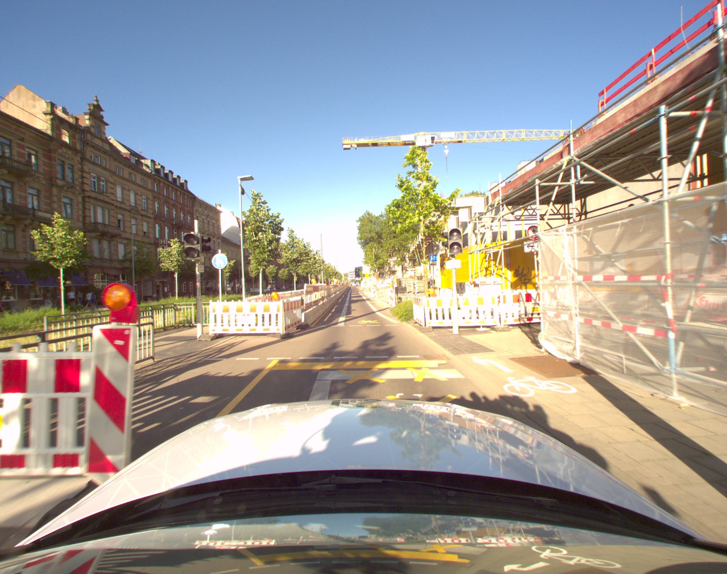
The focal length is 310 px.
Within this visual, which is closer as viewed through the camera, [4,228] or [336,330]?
[336,330]

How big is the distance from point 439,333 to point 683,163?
644 cm

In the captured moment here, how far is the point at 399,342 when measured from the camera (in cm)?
811

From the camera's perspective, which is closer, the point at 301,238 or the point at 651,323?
the point at 651,323

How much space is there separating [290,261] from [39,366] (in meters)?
23.3

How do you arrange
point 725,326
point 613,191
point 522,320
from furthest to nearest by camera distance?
point 613,191
point 522,320
point 725,326

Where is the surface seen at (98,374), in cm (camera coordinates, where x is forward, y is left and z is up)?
(237, 209, -68)

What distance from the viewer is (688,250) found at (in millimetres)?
6300

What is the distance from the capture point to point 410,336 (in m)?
9.12

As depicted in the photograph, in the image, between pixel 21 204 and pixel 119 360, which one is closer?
pixel 119 360

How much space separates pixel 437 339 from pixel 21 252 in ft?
124

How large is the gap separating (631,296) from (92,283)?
45.3 m

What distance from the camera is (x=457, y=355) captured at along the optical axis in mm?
6528

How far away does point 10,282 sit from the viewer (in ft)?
82.4

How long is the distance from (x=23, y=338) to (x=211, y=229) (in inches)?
2313

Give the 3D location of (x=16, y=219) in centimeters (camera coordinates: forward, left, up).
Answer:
(2591, 3065, 587)

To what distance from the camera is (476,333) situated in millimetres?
9015

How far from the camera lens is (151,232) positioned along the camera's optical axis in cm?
4456

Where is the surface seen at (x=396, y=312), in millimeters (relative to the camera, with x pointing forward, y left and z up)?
(14646, -1526, -1198)

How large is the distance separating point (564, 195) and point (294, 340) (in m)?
9.10

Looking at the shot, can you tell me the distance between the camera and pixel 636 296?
4161 mm

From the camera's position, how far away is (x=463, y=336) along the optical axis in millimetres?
8683

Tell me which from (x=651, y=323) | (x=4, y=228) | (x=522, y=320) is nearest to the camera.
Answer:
(x=651, y=323)
